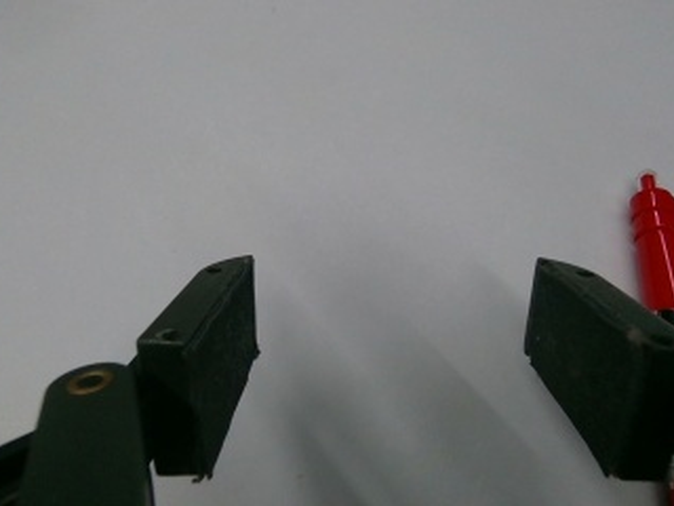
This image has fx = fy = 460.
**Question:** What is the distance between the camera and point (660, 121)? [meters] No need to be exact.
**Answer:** 0.17 meters

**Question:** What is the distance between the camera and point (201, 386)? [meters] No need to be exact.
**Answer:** 0.07 meters

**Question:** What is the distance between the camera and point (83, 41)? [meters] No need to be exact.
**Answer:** 0.22 meters

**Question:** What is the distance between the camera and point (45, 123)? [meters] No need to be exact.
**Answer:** 0.18 meters

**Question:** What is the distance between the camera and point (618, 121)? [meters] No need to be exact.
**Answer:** 0.17 meters

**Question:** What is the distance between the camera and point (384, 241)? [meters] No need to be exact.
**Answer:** 0.14 meters

